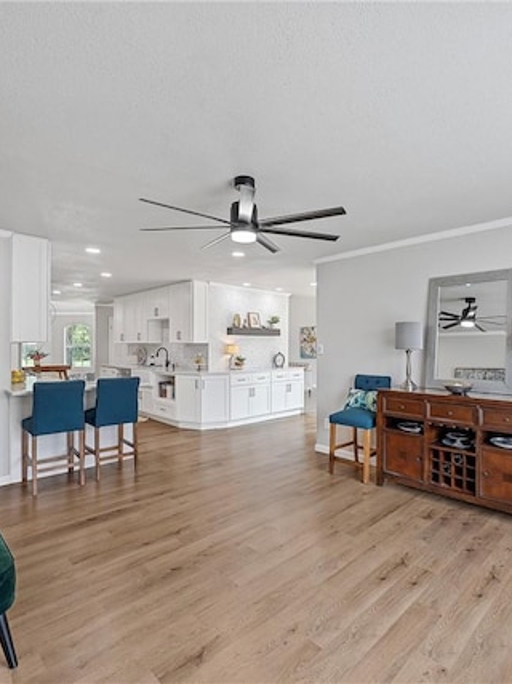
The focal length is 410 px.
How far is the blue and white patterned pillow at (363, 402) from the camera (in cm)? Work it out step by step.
Opposite edges: (344, 404), (376, 404)
True span ≈ 34.1 cm
Span in the image = 376 - 344 = 32 px
Distance = focal length · true span / span in the image = 410 · 34.1 / 32 = 436.9 cm
